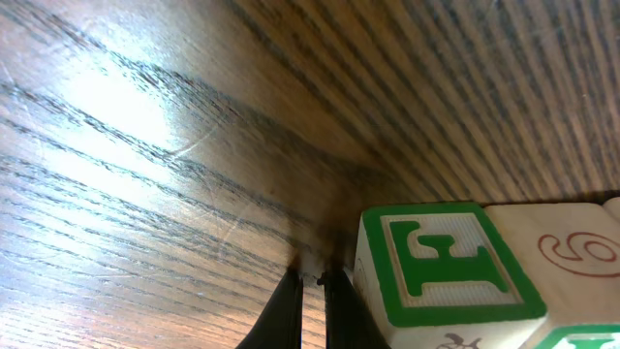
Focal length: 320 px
[INFO] Vertical gripper aim correction toward the pale yellow block at column 560, row 237 (wrist cam): up
[INFO] fingertip-to-pale yellow block at column 560, row 237 lateral offset (inches): 2.4 to the right
[INFO] depth at the pale yellow block at column 560, row 237 (inches): 2.9
